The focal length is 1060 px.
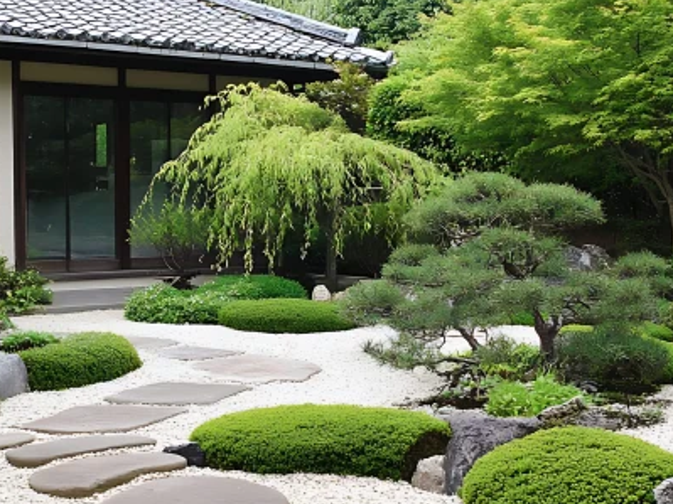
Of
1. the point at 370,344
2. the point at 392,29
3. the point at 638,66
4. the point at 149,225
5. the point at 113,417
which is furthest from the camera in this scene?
the point at 392,29

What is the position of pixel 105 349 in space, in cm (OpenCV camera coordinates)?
(-172, 73, 775)

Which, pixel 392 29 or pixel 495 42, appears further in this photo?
pixel 392 29

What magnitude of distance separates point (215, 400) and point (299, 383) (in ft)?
2.98

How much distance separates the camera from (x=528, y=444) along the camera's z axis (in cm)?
459

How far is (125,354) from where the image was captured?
7893 mm

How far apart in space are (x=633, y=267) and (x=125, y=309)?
5.63m

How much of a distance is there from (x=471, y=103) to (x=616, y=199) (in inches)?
125

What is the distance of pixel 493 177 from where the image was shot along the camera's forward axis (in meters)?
7.38

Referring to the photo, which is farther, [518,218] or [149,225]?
[149,225]

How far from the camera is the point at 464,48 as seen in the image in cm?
1207

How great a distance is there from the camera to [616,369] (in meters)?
7.07

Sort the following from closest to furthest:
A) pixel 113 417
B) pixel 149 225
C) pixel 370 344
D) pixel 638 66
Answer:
pixel 113 417 → pixel 370 344 → pixel 638 66 → pixel 149 225

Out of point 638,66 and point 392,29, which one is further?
point 392,29

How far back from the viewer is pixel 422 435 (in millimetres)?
5278

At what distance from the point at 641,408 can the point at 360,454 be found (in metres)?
2.18

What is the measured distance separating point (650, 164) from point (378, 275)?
3.28 m

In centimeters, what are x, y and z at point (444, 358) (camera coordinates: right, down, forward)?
(75, 75, 755)

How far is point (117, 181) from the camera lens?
13258mm

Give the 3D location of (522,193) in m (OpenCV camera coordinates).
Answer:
(1.24, -0.40, 7.26)

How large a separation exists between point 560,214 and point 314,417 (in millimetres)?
2587

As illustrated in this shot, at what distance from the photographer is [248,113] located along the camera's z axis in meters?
12.0

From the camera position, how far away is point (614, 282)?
698 cm
